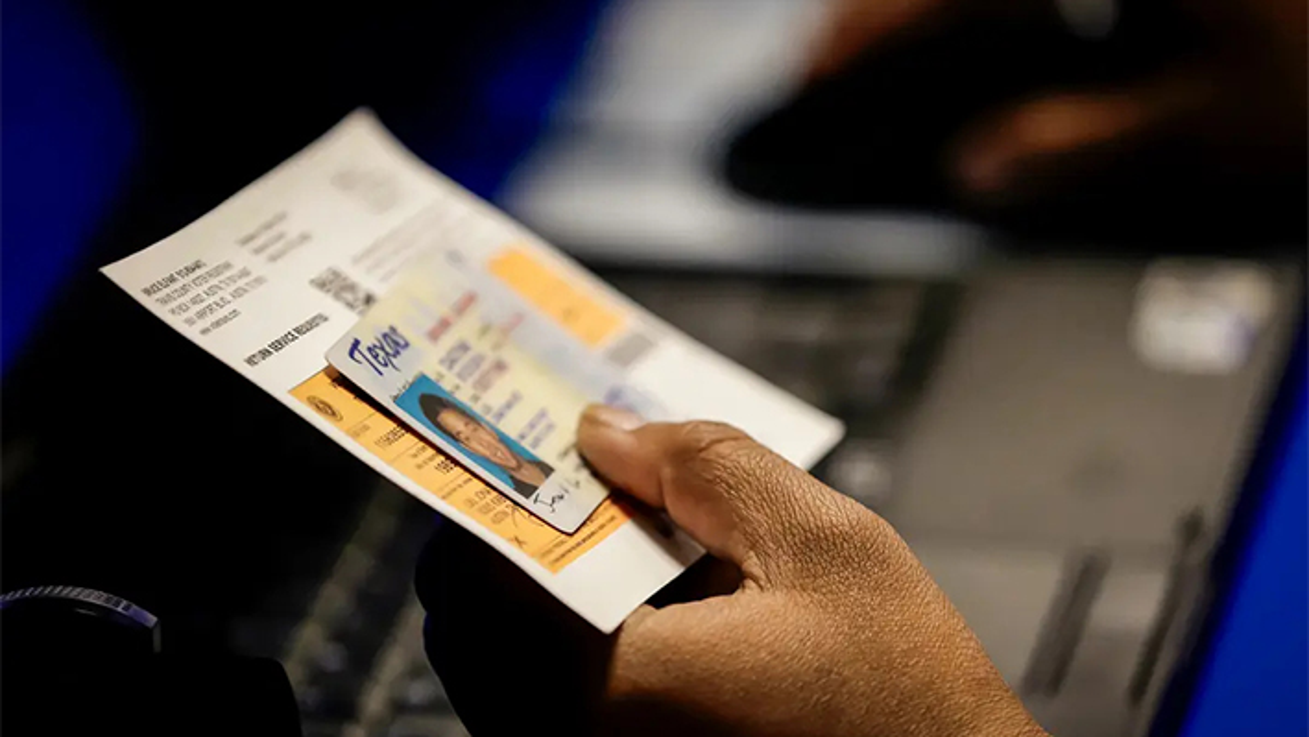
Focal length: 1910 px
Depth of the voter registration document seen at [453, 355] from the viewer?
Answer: roughly 35.8 cm
